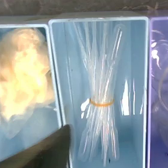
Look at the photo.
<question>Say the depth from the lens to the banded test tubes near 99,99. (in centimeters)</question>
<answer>24.3</answer>
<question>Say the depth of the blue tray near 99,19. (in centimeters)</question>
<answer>17.8</answer>
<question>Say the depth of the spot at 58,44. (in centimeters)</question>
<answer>20.6</answer>
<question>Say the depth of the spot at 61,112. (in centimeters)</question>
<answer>20.6</answer>
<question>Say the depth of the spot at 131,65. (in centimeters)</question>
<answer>25.7</answer>
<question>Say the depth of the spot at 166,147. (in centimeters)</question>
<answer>27.5</answer>
